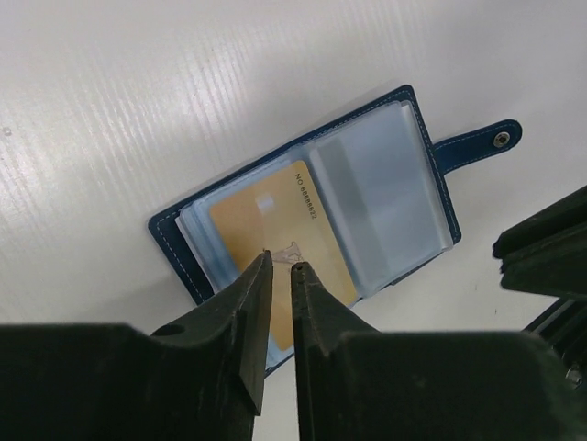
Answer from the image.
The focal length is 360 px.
After rotating the image a quarter turn to the right, would the tan-gold card at pixel (257, 220) sit below or above the snap at pixel (500, 139)? Answer: above
Sweeping the gripper from the image's right edge toward its left edge, which object does it meet first, the snap at pixel (500, 139) or the tan-gold card at pixel (257, 220)? Answer: the snap
